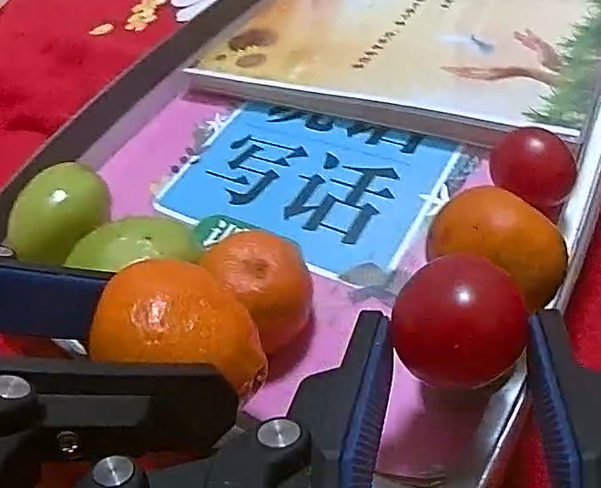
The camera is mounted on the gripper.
Hey, which is nearer the camera, point (x=277, y=141) or point (x=294, y=218)?
Answer:
point (x=294, y=218)
Give me the range from the camera to point (x=234, y=206).
Answer:
about 22.7 centimetres
how much behind point (x=571, y=431) is point (x=351, y=106)
Answer:
about 16.5 centimetres
how far between point (x=250, y=198) and point (x=405, y=424)
Answer:
about 11.4 centimetres
Give the range difference of point (x=250, y=198) relative to point (x=405, y=424).
Answer:
about 7.7 centimetres
